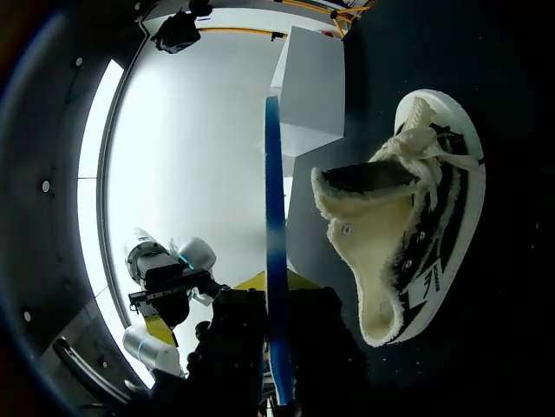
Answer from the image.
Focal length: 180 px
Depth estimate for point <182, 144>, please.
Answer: 54.5 inches
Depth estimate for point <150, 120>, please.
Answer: 50.5 inches
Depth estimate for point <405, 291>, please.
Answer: 3.6 inches
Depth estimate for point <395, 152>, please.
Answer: 4.0 inches
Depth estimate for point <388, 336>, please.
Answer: 4.5 inches
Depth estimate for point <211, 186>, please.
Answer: 58.5 inches
